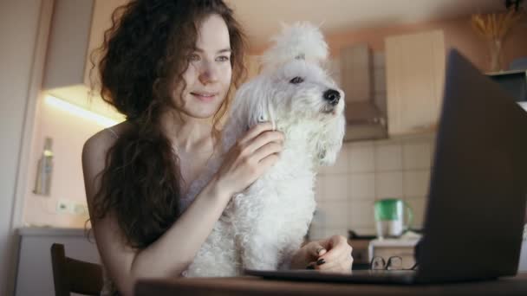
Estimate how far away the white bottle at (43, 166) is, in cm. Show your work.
Edges: (50, 137), (40, 195)
True size ~ 34.3 cm
Apparent size = sqrt((50 - 40)**2 + (195 - 137)**2) = 59 px
Focal length ~ 480 px
Depth = focal length * true size / apparent size = 480 * 34.3 / 59 = 279.1 cm
